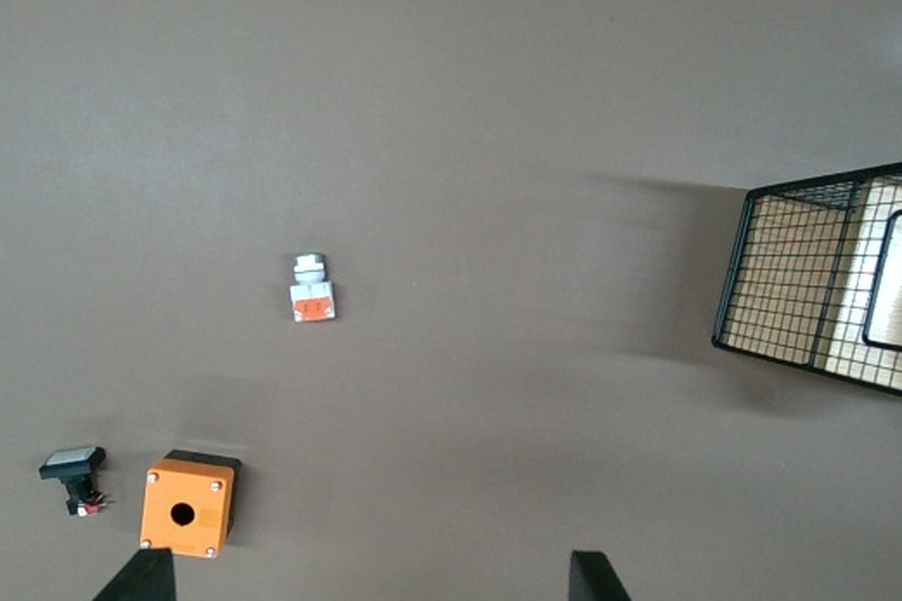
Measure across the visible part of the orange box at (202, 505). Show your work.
Real span ≈ 7.9 cm
Endpoints: (146, 497), (233, 510)
Span in the image = √((233 − 146)² + (510 − 497)²) = 88 px
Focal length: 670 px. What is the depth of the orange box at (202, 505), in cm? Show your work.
Depth = focal length × real span ÷ span in the image = 670 × 7.9 ÷ 88 = 60.1 cm
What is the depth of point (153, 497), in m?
0.606
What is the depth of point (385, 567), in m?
0.689
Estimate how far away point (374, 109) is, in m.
0.635
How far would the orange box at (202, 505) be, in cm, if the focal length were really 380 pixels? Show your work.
Depth = focal length × real span ÷ span in the image = 380 × 7.9 ÷ 88 = 34.1 cm
